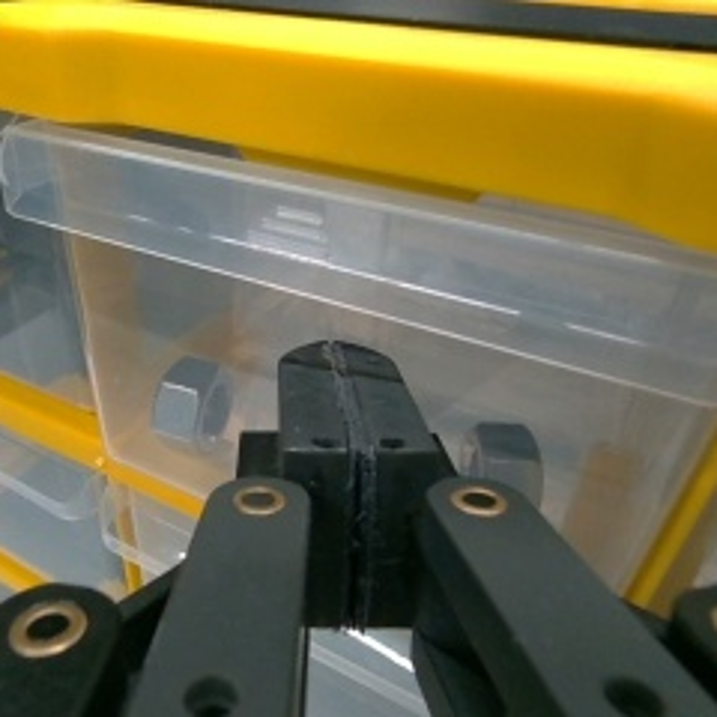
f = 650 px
How much jaw opening does the steel nut at x=195, y=386 require in mm? Digits only.
=> 16
